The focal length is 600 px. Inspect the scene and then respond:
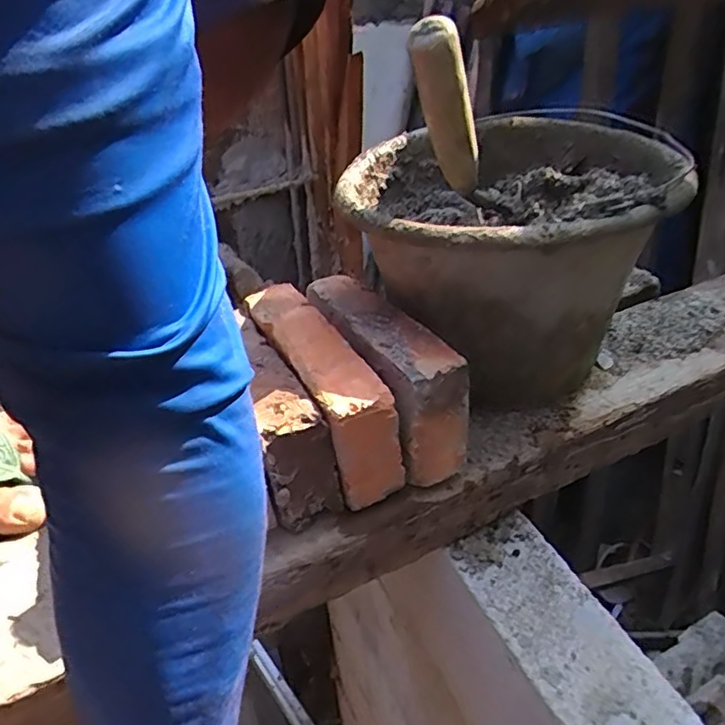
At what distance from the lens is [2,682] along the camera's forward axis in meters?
0.321

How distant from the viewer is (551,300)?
40.0 centimetres

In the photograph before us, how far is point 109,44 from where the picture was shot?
0.483 ft

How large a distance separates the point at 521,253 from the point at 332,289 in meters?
0.180

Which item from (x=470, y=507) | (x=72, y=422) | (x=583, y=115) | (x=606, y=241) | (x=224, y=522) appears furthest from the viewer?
(x=583, y=115)

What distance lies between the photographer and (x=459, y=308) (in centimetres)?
41.0

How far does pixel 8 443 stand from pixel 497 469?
0.354 meters

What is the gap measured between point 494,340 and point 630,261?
102 mm

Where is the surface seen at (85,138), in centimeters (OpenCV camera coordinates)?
(-6.9, -5.6, 14.9)

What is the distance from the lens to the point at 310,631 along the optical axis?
3.561ft

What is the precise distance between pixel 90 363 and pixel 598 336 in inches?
14.71

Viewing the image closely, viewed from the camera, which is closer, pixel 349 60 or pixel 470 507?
pixel 470 507

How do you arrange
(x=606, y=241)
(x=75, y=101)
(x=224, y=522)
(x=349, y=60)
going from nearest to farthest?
(x=75, y=101), (x=224, y=522), (x=606, y=241), (x=349, y=60)

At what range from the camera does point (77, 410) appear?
189 millimetres

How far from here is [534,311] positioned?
40.9 cm

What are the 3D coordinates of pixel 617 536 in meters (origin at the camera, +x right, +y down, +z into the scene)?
(1.041, 0.712, 2.444)

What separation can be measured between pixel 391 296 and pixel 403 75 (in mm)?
1613

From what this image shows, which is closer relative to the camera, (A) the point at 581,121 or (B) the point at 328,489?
(B) the point at 328,489

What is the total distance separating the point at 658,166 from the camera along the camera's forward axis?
0.439m

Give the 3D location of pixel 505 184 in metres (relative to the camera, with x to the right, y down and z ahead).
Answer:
(0.125, -0.155, 0.523)

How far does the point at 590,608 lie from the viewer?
40.5 cm

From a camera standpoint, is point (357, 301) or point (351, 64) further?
point (351, 64)

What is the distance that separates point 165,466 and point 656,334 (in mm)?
492
